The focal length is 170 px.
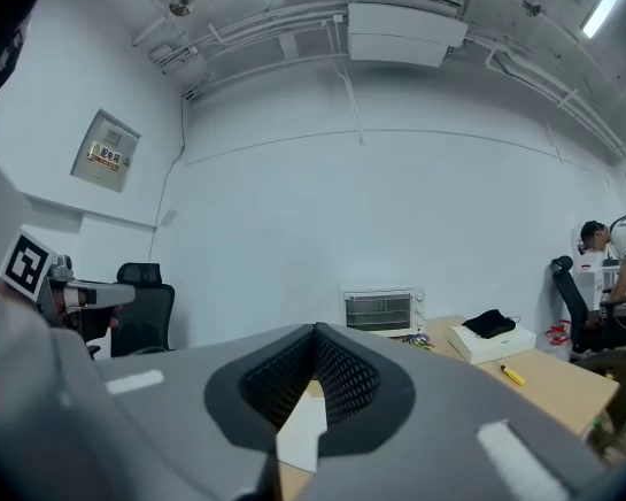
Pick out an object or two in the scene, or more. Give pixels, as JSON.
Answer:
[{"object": "notebook", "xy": [300, 430]}]

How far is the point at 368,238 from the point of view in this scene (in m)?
1.044

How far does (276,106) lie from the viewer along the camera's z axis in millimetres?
1233

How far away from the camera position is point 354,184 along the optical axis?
3.539ft

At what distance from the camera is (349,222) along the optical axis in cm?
106.9

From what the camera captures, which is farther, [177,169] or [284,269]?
[177,169]

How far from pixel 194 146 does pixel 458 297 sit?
2.547 metres

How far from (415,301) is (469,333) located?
276mm

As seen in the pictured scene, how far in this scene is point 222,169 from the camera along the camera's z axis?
1.267m

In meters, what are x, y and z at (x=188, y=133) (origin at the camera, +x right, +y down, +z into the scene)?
(-1.334, -1.223, 1.394)

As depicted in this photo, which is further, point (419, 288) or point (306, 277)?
point (306, 277)

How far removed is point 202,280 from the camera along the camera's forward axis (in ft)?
4.016

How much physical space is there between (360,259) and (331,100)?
1.314 m

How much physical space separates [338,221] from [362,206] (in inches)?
7.25

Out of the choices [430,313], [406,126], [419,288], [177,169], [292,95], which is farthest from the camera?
[177,169]

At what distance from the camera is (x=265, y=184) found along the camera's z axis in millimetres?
1185

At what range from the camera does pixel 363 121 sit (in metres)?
1.097

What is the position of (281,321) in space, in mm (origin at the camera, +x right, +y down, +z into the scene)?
(-205, 467, 1098)
